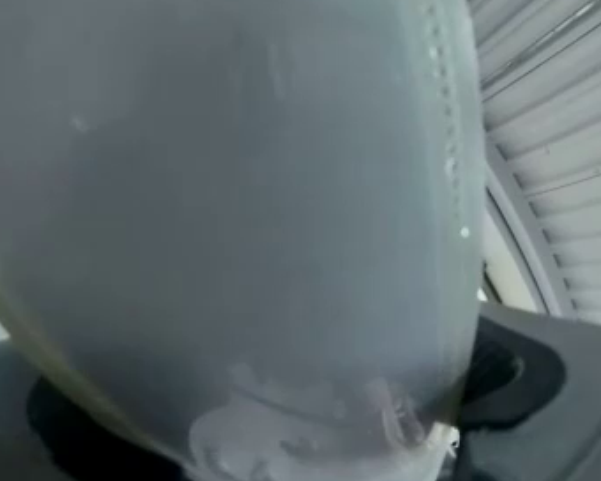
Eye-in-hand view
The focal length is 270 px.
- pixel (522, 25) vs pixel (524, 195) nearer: pixel (522, 25)
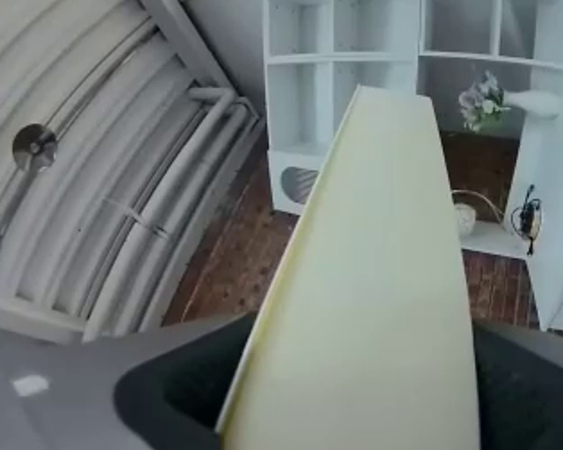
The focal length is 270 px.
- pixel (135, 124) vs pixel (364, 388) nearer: pixel (364, 388)
